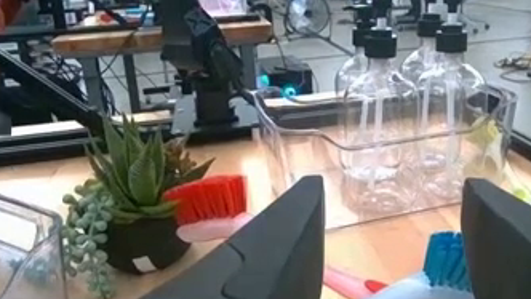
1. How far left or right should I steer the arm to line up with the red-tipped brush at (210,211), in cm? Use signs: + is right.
-11.0
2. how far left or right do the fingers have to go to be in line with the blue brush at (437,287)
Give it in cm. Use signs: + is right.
5.1
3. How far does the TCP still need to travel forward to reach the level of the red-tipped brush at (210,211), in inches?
9.8
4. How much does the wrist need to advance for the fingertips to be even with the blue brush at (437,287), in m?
0.181
